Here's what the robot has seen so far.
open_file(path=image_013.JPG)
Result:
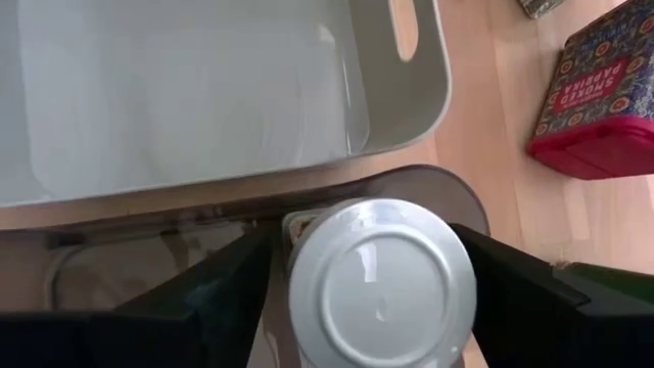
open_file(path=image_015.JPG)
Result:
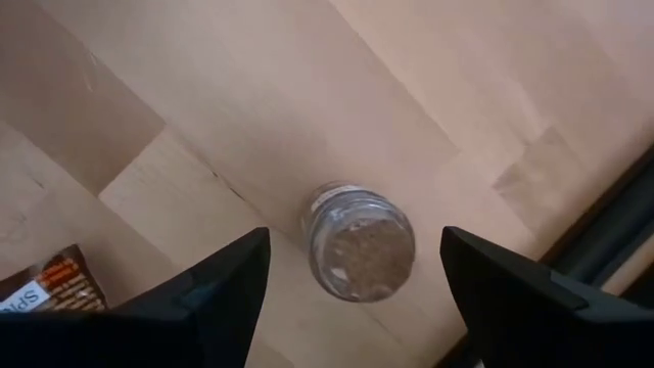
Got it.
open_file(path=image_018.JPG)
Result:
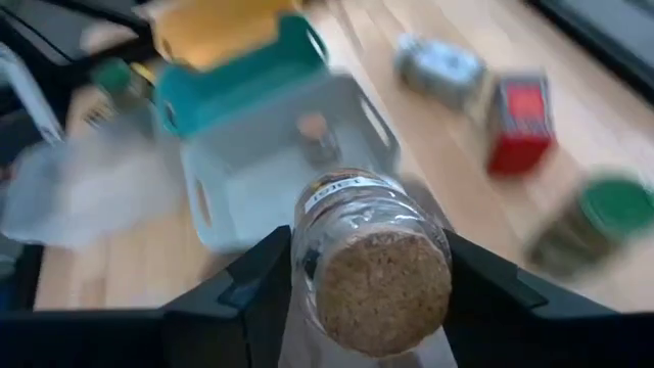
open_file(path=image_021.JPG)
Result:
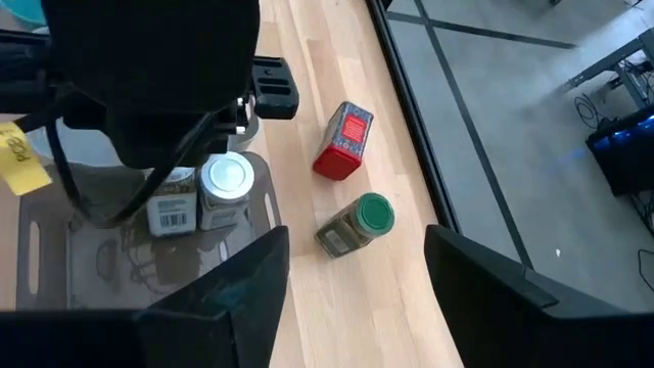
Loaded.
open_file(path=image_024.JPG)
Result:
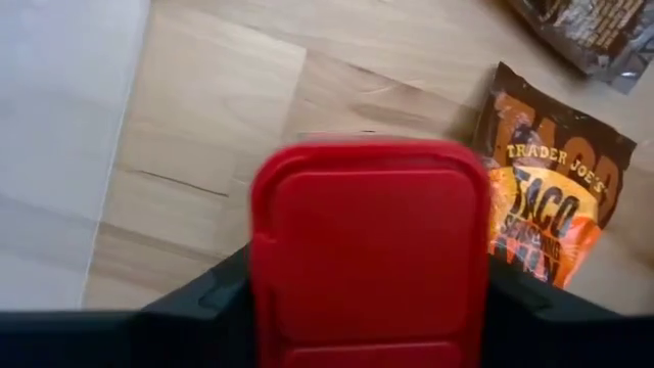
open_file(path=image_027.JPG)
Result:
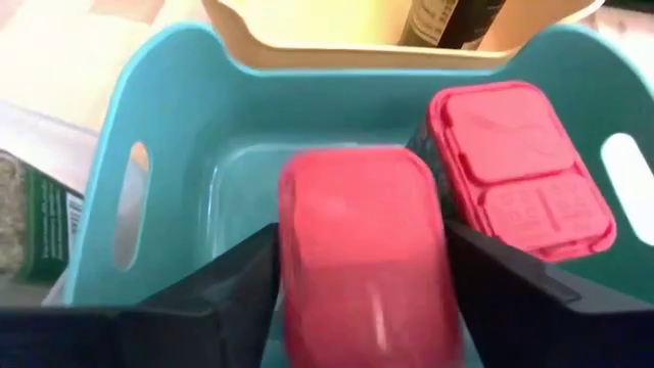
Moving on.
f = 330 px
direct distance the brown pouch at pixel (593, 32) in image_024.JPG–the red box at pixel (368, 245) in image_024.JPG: 0.146 m
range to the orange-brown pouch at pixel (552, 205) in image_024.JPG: 0.139 m
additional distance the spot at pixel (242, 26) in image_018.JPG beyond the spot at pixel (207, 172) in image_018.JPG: 0.200 m
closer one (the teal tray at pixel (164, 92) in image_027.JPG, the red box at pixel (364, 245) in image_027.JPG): the red box
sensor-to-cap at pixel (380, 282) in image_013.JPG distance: 0.075 m
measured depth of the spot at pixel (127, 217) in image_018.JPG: 0.418 m
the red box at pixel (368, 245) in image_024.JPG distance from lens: 0.066 m
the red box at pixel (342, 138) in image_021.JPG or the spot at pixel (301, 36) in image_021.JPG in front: the red box at pixel (342, 138) in image_021.JPG
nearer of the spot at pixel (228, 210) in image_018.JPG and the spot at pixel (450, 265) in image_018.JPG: the spot at pixel (450, 265) in image_018.JPG
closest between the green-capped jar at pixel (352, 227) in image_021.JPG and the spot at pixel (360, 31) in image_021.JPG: the green-capped jar at pixel (352, 227) in image_021.JPG
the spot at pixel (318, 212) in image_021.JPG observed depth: 0.433 m
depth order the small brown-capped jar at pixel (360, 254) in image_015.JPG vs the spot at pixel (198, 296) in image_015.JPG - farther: the small brown-capped jar at pixel (360, 254) in image_015.JPG
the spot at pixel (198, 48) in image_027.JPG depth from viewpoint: 0.144 m
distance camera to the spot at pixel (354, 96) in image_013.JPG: 0.194 m
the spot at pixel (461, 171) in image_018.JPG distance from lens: 0.353 m
